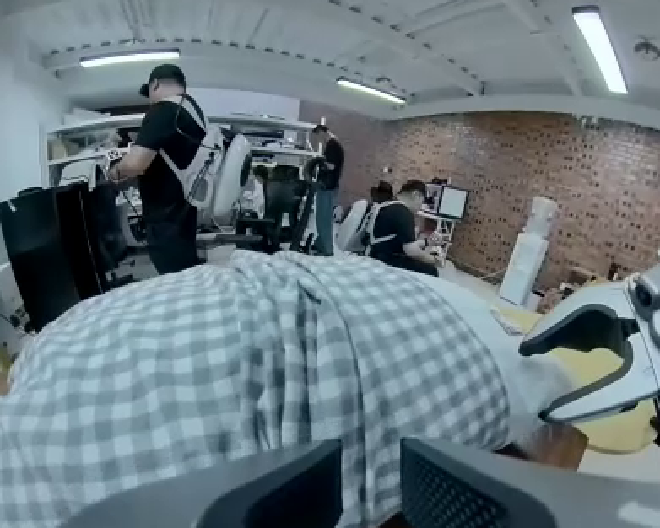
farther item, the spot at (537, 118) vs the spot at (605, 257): The spot at (537, 118)
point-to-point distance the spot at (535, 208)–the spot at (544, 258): 0.62 m
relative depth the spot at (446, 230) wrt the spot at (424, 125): -0.64 m
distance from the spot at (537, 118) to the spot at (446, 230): 1.95 m
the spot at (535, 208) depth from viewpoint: 2.34 m
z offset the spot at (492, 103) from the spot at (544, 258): 0.62 m
